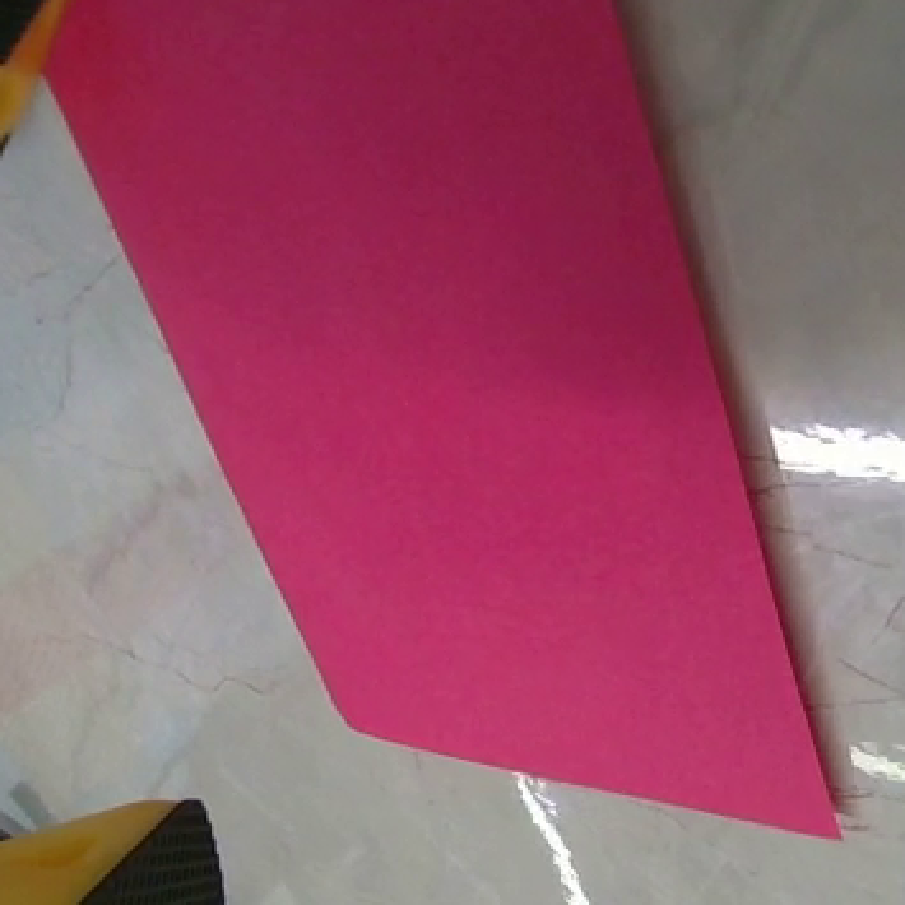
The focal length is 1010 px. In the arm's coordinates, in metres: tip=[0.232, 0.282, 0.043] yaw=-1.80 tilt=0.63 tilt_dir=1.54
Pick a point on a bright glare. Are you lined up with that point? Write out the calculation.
Bright glare: at (806, 452)
Spot straight below the gripper: (730, 646)
Gap right in the picture: about 0.006 m
Gap up in the picture: about 0.028 m
Picture right, in the arm's axes = (cos(yaw), sin(yaw)) = (cos(-1.80), sin(-1.80)) = (-0.227, -0.974)
Picture up, in the arm's axes = (-sin(yaw), cos(yaw)) = (0.974, -0.227)
Move = gap right * picture right + gap up * picture up = 0.006 * (-0.227, -0.974) + 0.028 * (0.974, -0.227) = (0.026, -0.012) m
New position = tip + move = (0.232, 0.282) + (0.026, -0.012) = (0.258, 0.270) m
Distance to move = sqrt(0.026^2 + (-0.012)^2) = 0.029 m
Lined up (within 0.02 m)? 0.029 >= 0.02, so no
